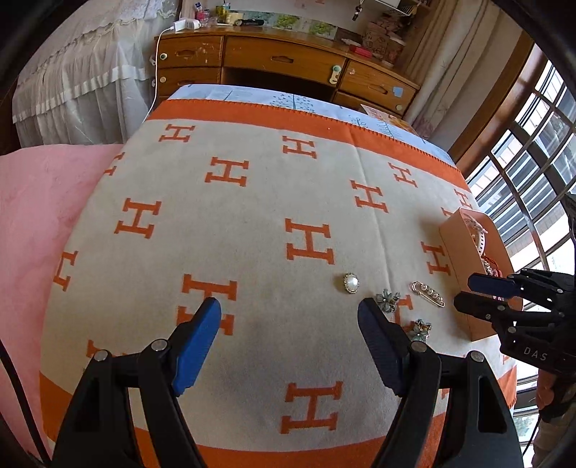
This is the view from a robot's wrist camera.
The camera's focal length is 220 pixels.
depth reading for the spot at pixel x=254, y=85 ... 81.0 centimeters
closer: the spot at pixel x=199, y=106 or the spot at pixel x=176, y=271 ... the spot at pixel x=176, y=271
measured depth of the spot at pixel x=266, y=378 ... 14.3 centimeters
the spot at pixel x=370, y=392 depth from viewpoint ... 14.8 centimeters
distance from camera to the spot at pixel x=451, y=311 ... 20.2 centimeters
the spot at pixel x=343, y=315 → the spot at pixel x=451, y=311 length ... 15.2 centimeters
the spot at pixel x=343, y=315 camera distance ... 17.9 centimeters
Distance (the spot at pixel x=254, y=85, the spot at pixel x=176, y=271) ... 98.2 centimeters
